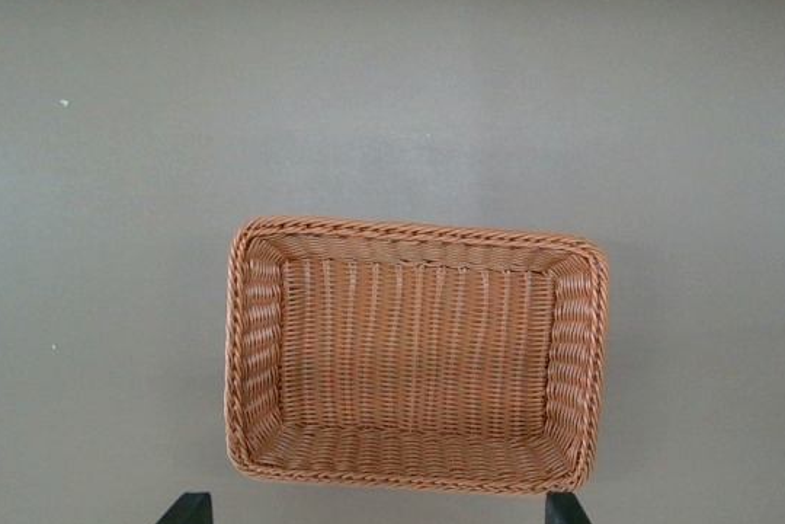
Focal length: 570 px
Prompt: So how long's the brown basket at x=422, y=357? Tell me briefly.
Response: 33.6 centimeters, roughly.

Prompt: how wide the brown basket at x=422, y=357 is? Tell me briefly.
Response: Approximately 24.0 centimeters.

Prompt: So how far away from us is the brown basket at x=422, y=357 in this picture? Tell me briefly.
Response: 56.7 centimeters from the camera.

